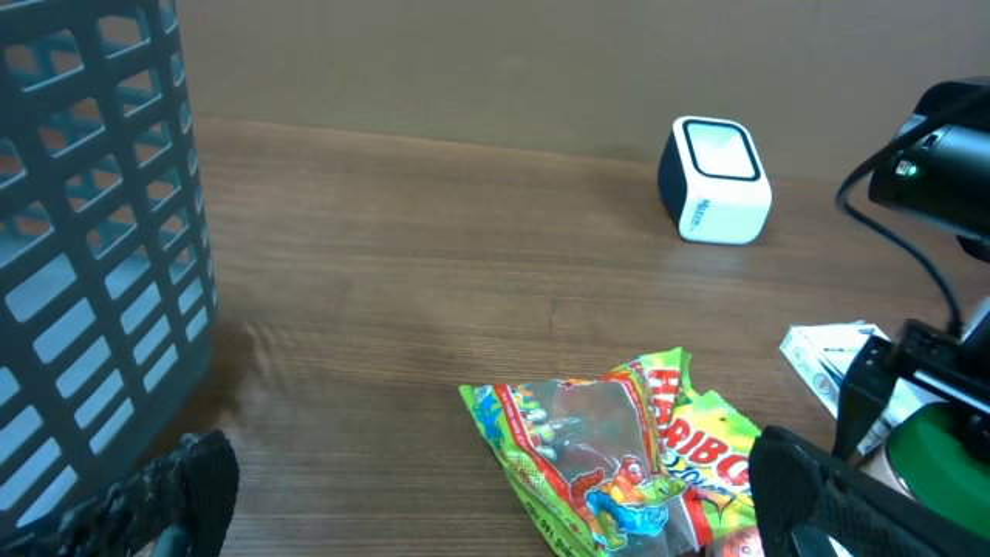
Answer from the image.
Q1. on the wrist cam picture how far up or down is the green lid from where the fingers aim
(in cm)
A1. 11.8 down

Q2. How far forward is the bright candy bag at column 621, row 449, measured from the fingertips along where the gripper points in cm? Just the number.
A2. 13.1

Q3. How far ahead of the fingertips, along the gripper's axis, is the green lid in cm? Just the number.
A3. 10.2

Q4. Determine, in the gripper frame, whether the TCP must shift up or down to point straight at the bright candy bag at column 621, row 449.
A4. down

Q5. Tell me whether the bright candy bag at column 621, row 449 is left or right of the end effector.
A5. right

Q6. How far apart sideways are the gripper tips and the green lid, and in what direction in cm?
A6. 21.6 to the right

